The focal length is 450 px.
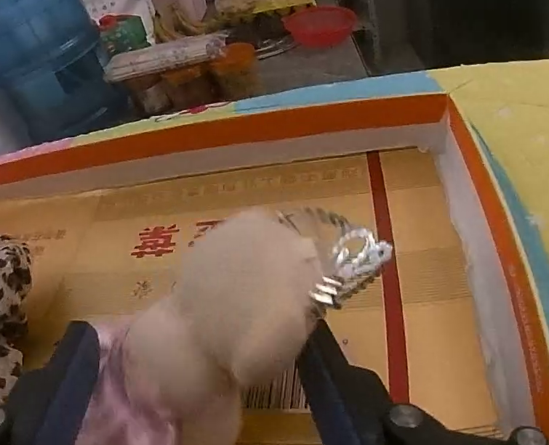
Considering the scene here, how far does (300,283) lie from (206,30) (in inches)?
47.55

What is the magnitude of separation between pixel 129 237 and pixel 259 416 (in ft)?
0.374

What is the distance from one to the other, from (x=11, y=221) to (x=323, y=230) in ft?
0.704

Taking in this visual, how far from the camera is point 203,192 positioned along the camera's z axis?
0.716ft

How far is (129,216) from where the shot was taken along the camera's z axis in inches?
8.56

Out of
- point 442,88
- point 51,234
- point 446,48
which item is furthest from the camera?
point 446,48

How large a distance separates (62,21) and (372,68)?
1408 mm

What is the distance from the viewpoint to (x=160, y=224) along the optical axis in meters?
0.209

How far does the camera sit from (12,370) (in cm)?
14.4

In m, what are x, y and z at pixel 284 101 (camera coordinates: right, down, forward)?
(0.008, -0.078, 0.284)

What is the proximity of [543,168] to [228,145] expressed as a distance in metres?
0.157

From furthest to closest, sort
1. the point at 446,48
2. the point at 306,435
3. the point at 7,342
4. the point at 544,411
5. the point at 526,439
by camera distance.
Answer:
the point at 446,48, the point at 7,342, the point at 306,435, the point at 544,411, the point at 526,439

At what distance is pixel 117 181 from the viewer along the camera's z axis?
232mm

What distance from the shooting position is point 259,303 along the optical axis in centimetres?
10.1

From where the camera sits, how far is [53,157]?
228mm

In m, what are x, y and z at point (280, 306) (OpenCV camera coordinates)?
(0.002, 0.019, 0.099)

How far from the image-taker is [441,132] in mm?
197

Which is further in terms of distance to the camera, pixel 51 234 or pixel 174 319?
pixel 51 234

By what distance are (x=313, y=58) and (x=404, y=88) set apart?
2.403 feet

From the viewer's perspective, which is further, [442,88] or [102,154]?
[442,88]

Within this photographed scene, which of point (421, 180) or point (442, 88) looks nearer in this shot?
point (421, 180)

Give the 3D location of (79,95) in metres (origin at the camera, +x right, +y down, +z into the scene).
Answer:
(-0.417, -0.279, 0.875)

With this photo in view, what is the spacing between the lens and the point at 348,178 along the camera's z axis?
204 millimetres
